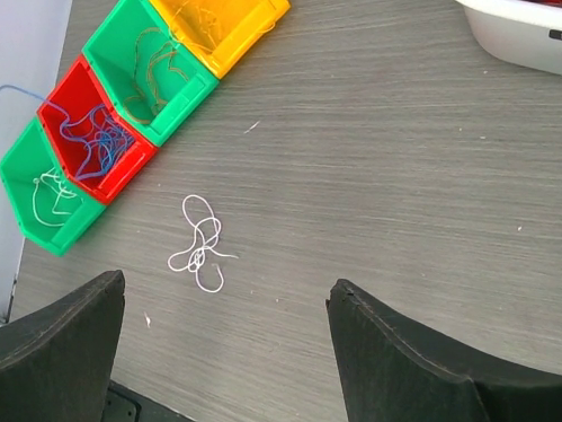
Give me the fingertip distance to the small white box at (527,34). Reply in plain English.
12.9 inches in a straight line.
